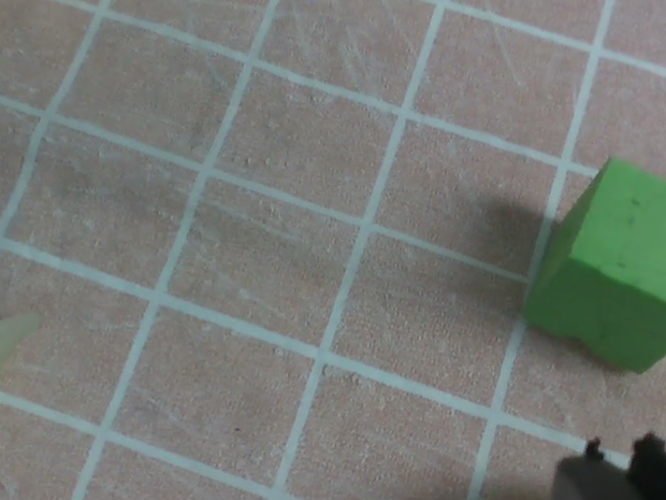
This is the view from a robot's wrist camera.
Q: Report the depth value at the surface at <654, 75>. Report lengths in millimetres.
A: 309 millimetres
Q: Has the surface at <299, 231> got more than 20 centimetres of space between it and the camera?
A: Yes
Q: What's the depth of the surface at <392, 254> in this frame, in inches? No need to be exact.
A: 11 inches
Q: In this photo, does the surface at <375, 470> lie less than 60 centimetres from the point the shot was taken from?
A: Yes
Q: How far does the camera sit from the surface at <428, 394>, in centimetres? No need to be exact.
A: 27 centimetres
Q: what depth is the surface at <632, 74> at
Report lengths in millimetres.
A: 309 millimetres
